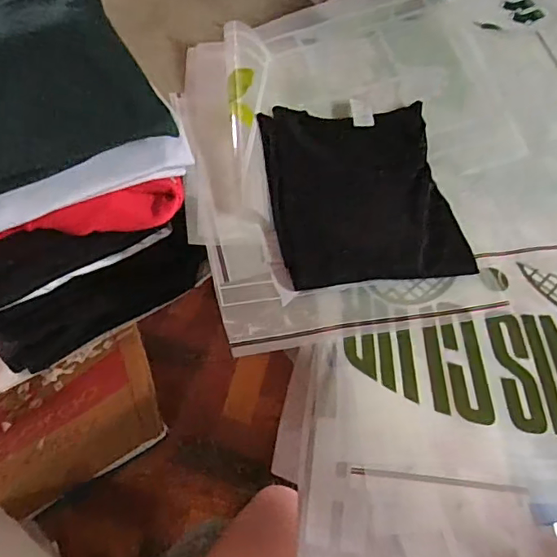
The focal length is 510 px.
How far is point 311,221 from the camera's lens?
1.750ft

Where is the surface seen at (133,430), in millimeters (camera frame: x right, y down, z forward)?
(-285, 298, 989)

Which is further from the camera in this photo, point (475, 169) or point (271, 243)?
point (475, 169)

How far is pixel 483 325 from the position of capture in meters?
0.490

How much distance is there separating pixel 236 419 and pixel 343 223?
2.419ft

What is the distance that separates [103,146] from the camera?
45.0 cm

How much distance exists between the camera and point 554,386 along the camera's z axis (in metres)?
0.462

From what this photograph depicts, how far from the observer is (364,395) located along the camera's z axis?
426mm

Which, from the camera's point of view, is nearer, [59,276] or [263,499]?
[59,276]

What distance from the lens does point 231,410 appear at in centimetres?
117.1

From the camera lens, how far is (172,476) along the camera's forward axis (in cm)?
108.7

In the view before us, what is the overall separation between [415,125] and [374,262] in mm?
215

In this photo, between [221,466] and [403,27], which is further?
[221,466]

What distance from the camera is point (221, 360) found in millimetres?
1213

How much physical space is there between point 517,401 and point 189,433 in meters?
0.841

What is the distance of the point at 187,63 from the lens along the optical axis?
26.49 inches

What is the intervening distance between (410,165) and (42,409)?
582 mm

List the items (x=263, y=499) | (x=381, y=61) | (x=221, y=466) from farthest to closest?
(x=221, y=466) > (x=381, y=61) > (x=263, y=499)

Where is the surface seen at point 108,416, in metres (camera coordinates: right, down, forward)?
(-0.295, 0.240, 0.876)

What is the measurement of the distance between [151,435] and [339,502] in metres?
0.736

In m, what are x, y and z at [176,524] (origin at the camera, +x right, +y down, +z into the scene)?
(-0.209, 0.502, 1.034)

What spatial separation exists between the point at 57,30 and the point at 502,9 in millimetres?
621

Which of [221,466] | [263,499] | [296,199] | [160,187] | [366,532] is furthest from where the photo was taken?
[221,466]
